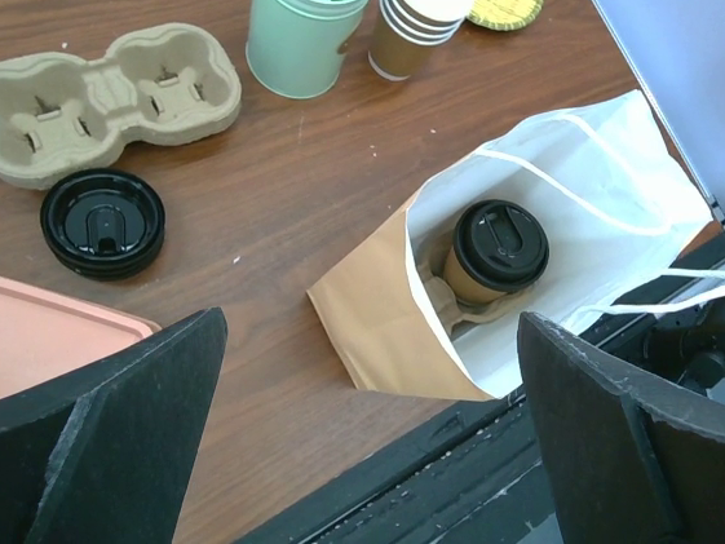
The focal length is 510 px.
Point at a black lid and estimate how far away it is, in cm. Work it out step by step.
Position in the image: (102, 215)
Edge pixels: (102, 169), (102, 279)
Span in pixels = 279 - 169 = 110 px
Physical span ≈ 9.2 cm
Distance = focal length * physical span / span in pixels = 510 * 9.2 / 110 = 42.7 cm
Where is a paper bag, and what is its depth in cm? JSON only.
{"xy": [617, 207], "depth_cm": 39.8}
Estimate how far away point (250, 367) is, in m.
0.471
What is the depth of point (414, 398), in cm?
51.5
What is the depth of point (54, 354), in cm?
40.9
